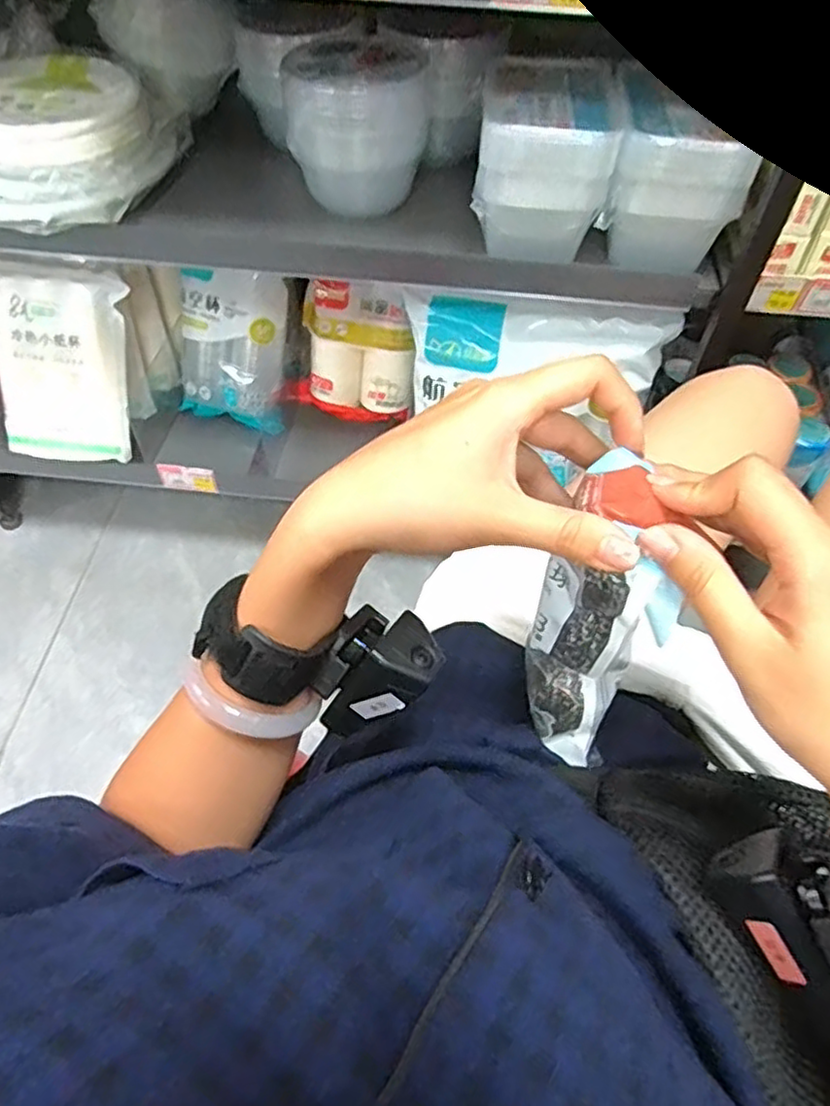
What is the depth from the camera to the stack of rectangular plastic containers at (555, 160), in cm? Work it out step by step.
Opposite edges: (547, 58), (547, 263)
True span parallel to the image plane ≈ 19.2 cm
Apparent span = 263 − 58 = 205 px
Focal length ≈ 680 px
Distance from the camera = focal length × true span / apparent span = 680 × 19.2 / 205 = 63.7 cm
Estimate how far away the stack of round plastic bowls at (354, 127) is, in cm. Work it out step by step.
Opposite edges: (354, 35), (354, 218)
True span parallel to the image plane ≈ 18.3 cm
Apparent span = 218 − 35 = 183 px
Distance from the camera = focal length × true span / apparent span = 680 × 18.3 / 183 = 68.0 cm
